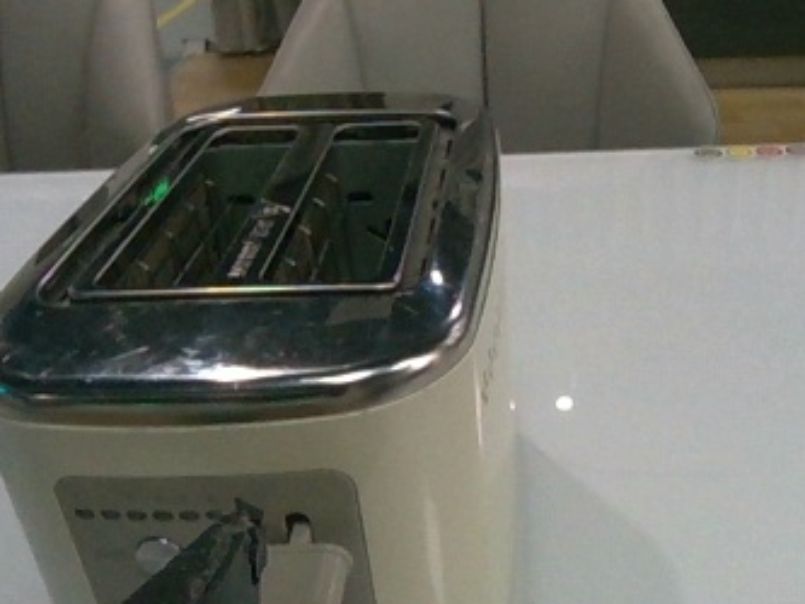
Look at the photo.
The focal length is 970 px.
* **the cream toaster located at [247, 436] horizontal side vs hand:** left
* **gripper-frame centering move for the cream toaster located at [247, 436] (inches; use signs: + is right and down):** -3.4, 3.4
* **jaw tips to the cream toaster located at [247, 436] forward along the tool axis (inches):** 4.9
